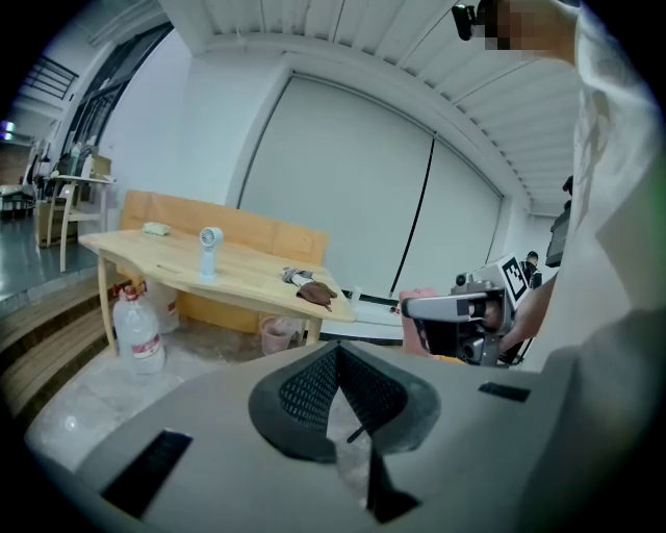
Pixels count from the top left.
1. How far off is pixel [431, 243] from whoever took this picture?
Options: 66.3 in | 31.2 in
66.3 in
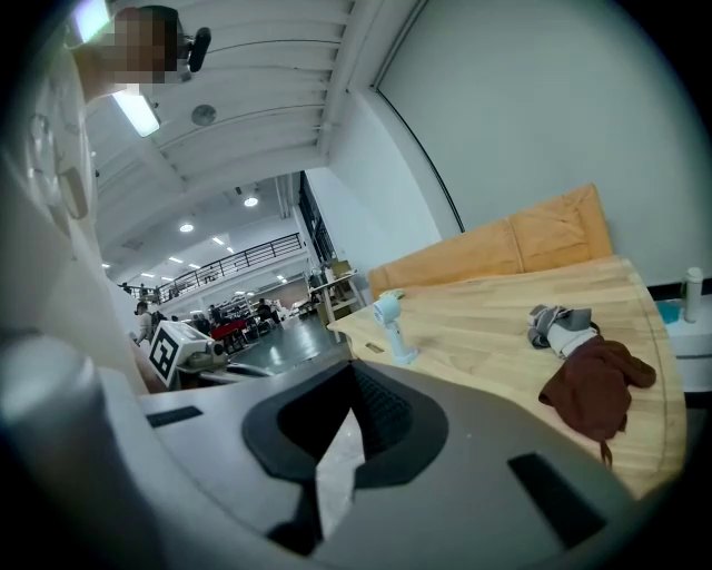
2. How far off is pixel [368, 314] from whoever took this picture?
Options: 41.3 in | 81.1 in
41.3 in
